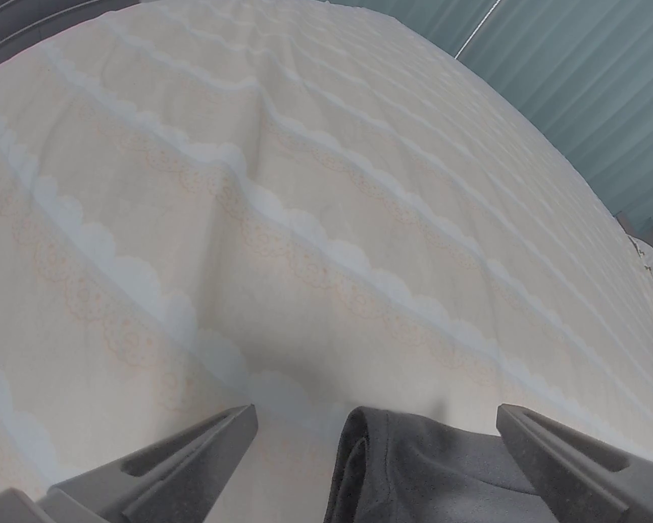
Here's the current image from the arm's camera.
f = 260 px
depth reading for the spot at 555,351 (cm) = 16.3
est. distance the spot at 250,141 to the spot at 230,97 (cm) = 6.2
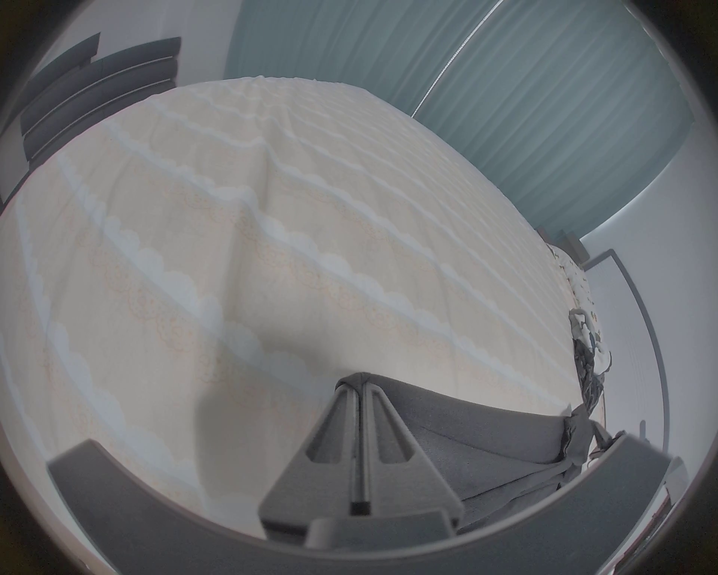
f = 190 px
depth reading for the spot at 334,139 (cm) = 24.2
est. distance the spot at 473,155 to the spot at 201,407 (cm) = 161.5
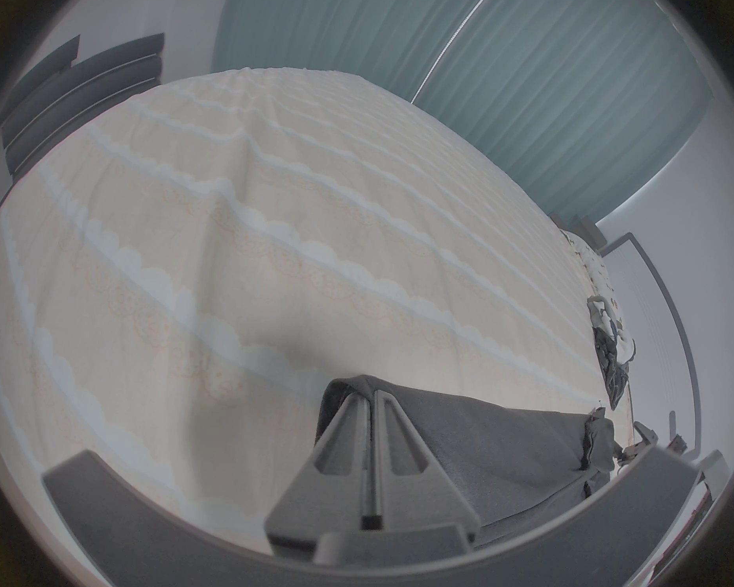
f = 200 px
depth reading for the spot at 447,246 (cm) = 20.6
est. distance the spot at 490,373 to the spot at 447,246 (cm) = 13.2
